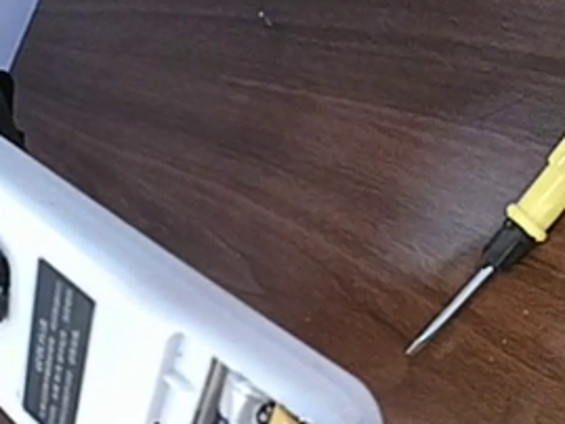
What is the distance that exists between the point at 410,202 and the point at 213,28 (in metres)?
0.18

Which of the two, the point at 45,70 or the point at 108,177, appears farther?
the point at 45,70

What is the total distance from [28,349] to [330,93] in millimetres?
248

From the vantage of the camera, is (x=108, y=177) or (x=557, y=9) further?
(x=108, y=177)

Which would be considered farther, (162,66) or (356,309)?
(162,66)

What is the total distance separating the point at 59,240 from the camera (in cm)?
12.2

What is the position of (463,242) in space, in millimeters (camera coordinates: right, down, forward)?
(75, 13, 290)

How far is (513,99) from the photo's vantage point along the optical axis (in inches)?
11.46

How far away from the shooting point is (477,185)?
0.29 meters

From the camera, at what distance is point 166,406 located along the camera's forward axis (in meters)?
0.11

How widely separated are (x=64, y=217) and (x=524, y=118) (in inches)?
8.58

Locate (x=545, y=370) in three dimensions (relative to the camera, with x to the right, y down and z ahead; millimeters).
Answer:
(101, 60, 255)

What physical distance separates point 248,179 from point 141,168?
90 millimetres

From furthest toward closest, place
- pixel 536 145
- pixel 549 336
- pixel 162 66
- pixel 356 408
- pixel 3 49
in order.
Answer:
pixel 3 49 → pixel 162 66 → pixel 536 145 → pixel 549 336 → pixel 356 408

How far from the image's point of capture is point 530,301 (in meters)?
0.27

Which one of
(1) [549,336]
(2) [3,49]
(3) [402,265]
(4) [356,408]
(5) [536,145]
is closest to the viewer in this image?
(4) [356,408]

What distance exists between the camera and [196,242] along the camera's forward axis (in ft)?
1.26

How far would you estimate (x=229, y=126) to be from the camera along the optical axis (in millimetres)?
391

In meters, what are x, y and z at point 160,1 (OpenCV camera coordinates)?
(-0.080, -0.142, 0.461)

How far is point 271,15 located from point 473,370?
22.4 centimetres

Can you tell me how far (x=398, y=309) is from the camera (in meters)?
0.30

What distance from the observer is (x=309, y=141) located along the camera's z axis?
0.35m

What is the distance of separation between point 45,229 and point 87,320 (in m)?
0.02
